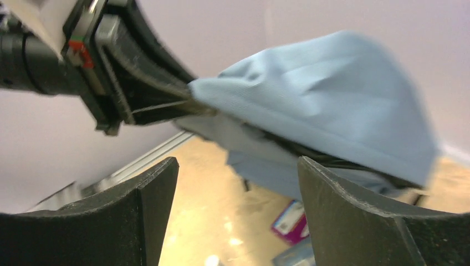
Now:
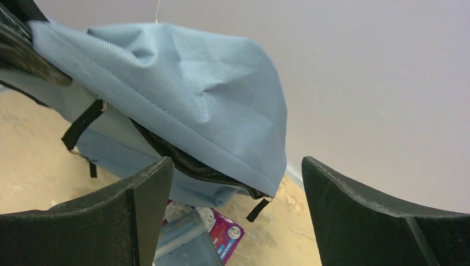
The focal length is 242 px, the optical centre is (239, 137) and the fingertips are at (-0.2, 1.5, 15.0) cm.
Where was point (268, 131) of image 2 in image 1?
[389, 111]
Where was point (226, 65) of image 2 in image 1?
[324, 63]
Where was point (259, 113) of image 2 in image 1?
[372, 96]
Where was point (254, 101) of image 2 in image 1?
[363, 86]
